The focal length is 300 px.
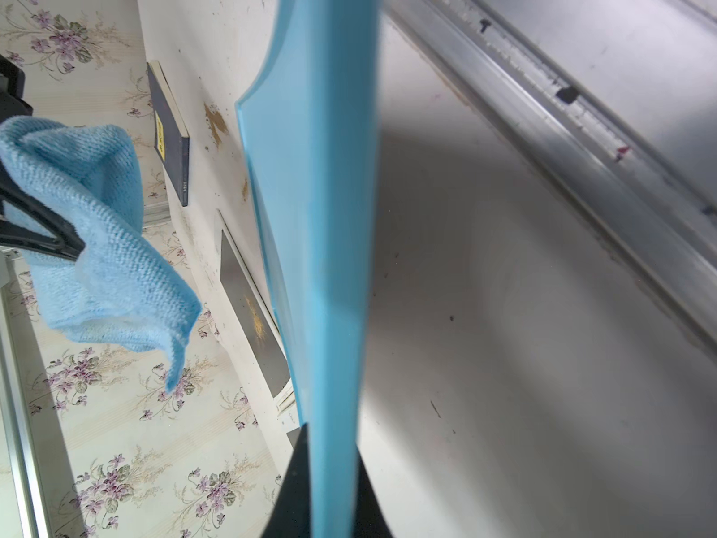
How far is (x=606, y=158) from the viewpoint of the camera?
94 mm

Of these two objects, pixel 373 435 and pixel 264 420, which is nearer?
pixel 373 435

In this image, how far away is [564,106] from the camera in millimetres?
97

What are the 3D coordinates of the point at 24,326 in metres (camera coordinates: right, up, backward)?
(-0.751, -0.121, -0.603)

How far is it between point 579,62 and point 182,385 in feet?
2.69

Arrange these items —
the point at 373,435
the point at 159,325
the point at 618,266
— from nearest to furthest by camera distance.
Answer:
the point at 618,266, the point at 159,325, the point at 373,435

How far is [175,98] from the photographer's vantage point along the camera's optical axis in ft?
1.32

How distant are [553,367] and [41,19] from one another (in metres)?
0.76

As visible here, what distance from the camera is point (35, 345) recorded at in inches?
23.48

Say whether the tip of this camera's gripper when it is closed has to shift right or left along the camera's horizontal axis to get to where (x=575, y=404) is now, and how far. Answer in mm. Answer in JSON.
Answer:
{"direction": "right", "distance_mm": 90}

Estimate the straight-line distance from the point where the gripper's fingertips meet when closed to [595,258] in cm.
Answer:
9.9

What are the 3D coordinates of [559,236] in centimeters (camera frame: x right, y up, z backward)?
(6.6, 1.0, -10.8)

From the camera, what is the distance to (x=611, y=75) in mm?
87

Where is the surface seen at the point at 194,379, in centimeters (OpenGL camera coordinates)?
(-39.7, -24.9, -69.2)

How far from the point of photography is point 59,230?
15.0 cm

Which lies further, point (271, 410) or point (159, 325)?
point (271, 410)

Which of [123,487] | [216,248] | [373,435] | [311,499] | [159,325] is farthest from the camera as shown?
[123,487]

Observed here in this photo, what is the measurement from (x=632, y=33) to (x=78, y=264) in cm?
23.9

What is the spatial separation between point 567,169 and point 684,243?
0.03 meters

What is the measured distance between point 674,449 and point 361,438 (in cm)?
21.0

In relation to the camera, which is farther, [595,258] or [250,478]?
[250,478]

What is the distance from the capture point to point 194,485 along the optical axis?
0.60 meters

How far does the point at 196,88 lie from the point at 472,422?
0.40 m

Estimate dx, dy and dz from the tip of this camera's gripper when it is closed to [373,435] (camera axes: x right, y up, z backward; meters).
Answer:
(0.021, -0.077, -0.154)

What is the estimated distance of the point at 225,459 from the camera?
0.65 metres

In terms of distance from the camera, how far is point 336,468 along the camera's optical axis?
6.5 centimetres

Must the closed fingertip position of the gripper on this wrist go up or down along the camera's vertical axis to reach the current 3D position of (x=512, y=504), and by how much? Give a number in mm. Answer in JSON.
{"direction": "down", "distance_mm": 60}
